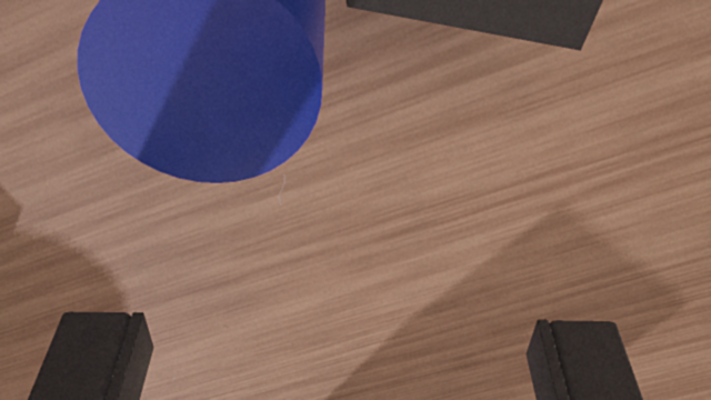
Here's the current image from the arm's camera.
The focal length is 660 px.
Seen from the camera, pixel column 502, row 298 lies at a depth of 18 cm.
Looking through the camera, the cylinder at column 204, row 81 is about 9 cm away.
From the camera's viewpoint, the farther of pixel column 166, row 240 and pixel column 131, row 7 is pixel column 166, row 240.
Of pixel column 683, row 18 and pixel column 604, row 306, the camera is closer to pixel column 683, row 18.
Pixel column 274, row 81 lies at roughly 9 cm from the camera.
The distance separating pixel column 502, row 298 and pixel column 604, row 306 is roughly 3 cm.
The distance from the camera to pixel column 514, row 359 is 20 cm.
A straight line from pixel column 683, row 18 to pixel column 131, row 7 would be 11 cm long.
